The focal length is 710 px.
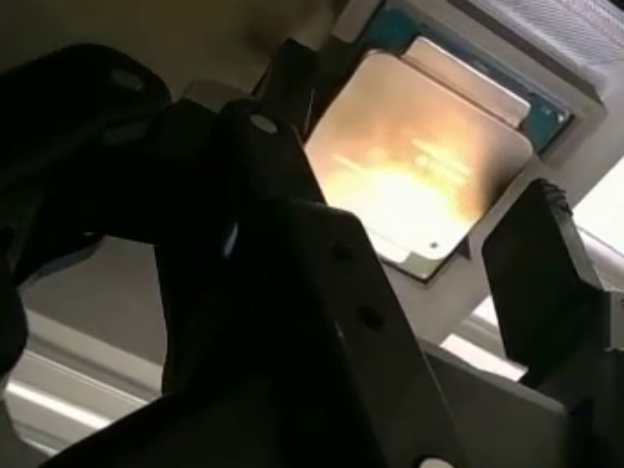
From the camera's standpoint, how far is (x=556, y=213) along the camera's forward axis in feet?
0.444

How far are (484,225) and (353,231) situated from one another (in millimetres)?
84

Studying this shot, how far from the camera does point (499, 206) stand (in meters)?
0.164

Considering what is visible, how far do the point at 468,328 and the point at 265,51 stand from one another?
0.319ft

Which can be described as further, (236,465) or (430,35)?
(430,35)

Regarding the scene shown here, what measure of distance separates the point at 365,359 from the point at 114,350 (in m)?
0.155

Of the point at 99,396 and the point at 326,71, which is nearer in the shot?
the point at 326,71

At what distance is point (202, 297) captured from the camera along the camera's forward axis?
0.332ft

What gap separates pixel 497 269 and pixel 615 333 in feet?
0.122

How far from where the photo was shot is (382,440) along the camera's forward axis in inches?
2.58

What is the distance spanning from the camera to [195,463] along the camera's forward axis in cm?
6.8

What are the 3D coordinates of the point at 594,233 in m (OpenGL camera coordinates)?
(0.074, 0.000, -0.181)

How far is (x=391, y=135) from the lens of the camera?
0.472 feet

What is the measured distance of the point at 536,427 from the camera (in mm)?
86

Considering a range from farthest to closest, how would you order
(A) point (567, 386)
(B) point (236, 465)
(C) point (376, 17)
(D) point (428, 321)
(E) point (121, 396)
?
(E) point (121, 396) → (D) point (428, 321) → (C) point (376, 17) → (A) point (567, 386) → (B) point (236, 465)

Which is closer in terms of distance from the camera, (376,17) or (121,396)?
(376,17)

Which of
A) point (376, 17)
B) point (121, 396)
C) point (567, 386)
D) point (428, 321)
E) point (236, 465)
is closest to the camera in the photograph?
point (236, 465)

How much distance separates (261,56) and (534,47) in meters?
0.058

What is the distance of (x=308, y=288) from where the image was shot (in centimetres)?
8.0

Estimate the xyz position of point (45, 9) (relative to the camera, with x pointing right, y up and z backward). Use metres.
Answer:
(-0.055, 0.046, -0.149)

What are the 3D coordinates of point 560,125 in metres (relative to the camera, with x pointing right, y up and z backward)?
(0.052, 0.023, -0.144)

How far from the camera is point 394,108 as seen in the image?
0.460 feet

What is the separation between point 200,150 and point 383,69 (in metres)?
0.045
